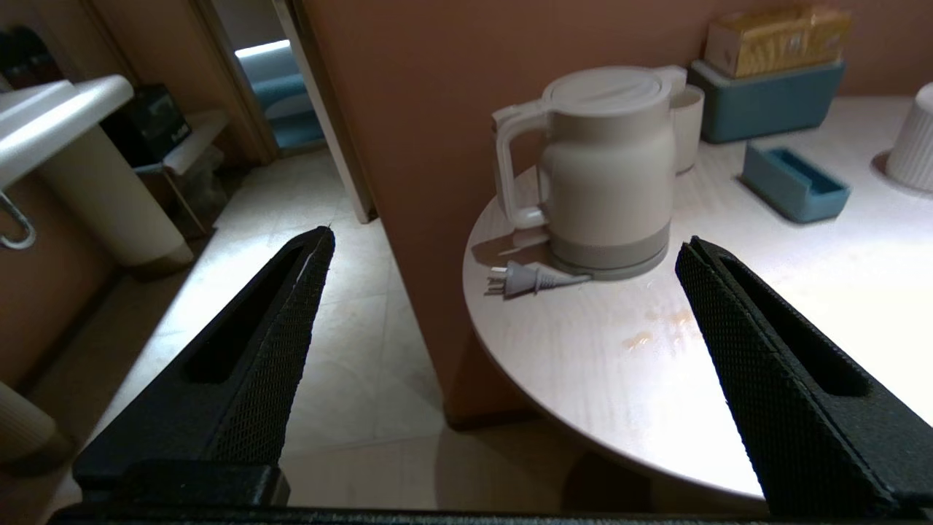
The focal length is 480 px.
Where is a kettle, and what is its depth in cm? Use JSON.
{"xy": [600, 110], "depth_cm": 42.7}
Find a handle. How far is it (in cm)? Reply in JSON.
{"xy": [522, 117], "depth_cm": 44.5}
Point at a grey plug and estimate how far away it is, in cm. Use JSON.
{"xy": [516, 279], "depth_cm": 51.4}
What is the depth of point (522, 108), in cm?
45.5
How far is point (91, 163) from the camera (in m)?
1.75
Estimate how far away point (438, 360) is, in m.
1.12
